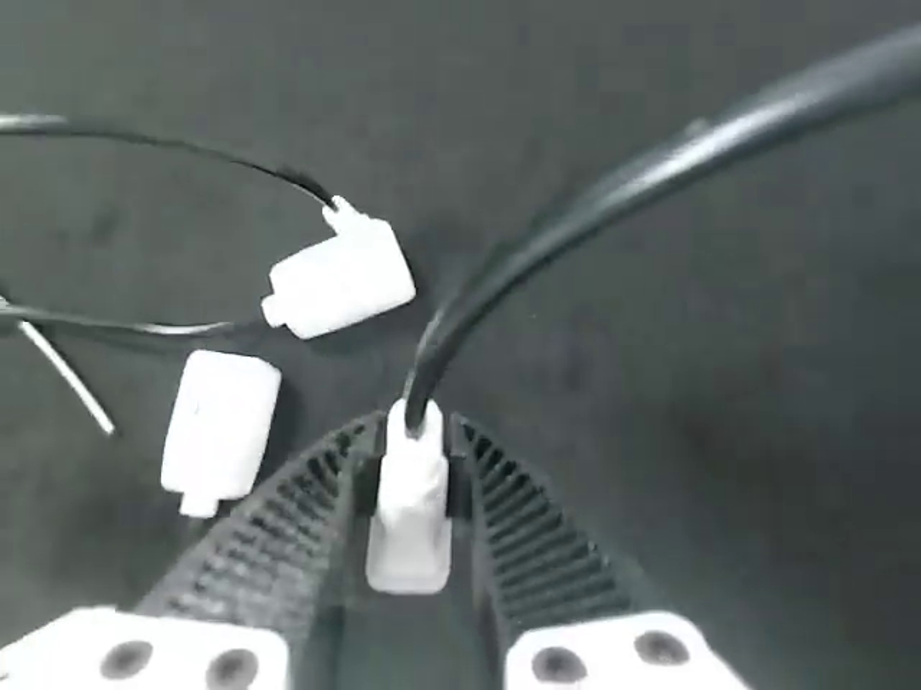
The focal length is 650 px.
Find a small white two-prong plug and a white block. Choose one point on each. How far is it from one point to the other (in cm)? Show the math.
Small white two-prong plug: pixel (413, 506), depth ~ 11.7 cm
White block: pixel (220, 410), depth ~ 23.3 cm
Offset in the image plane ~ 8.0 cm
Depth offset = 23.3 - 11.7 = 11.6 cm
Straight-line distance = sqrt(offset in the image plane**2 + depth offset**2) = sqrt(8.0**2 + 11.6**2) = 14.1 cm
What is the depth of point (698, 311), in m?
0.244
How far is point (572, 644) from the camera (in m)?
0.076
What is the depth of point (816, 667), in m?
0.202
